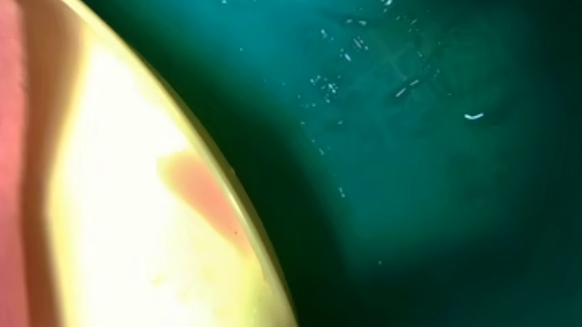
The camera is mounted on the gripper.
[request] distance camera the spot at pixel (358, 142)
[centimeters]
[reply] 8.4 centimeters
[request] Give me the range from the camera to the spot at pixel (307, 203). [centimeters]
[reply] 9.0 centimeters
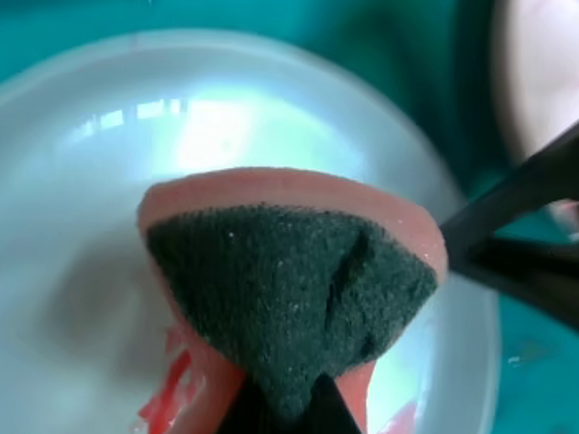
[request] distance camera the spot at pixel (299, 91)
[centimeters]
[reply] 17.7 centimeters
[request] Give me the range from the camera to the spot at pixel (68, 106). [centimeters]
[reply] 15.4 centimeters
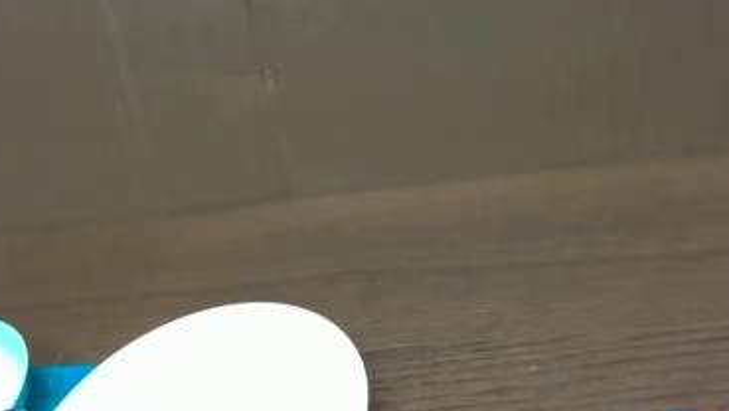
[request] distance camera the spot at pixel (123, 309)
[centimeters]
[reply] 50.3 centimeters
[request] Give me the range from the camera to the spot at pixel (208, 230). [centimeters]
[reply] 61.0 centimeters
